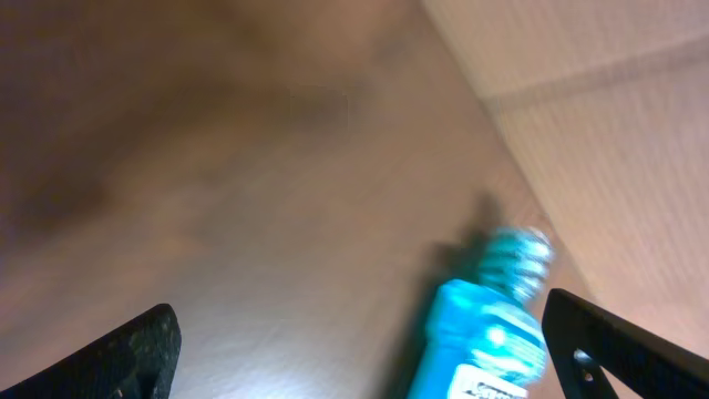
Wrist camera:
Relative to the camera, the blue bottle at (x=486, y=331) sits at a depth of 180mm.
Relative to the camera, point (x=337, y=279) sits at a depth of 183mm.
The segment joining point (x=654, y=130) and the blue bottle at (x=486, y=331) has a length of 132mm.
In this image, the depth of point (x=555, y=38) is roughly 181mm.
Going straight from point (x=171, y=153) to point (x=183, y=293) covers 57mm.
